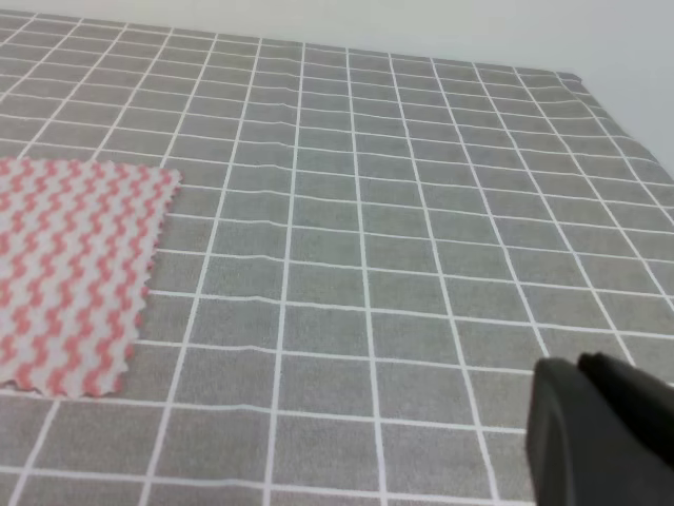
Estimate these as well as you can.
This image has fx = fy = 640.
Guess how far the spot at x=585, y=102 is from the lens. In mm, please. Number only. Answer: 710
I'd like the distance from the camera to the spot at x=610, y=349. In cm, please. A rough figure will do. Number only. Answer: 38
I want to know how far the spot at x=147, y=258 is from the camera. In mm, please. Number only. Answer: 390
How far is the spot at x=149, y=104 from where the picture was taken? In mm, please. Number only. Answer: 569
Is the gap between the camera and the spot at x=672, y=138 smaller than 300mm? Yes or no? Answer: no
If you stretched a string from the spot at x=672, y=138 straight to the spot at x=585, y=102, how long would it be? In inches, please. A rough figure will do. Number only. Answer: 4
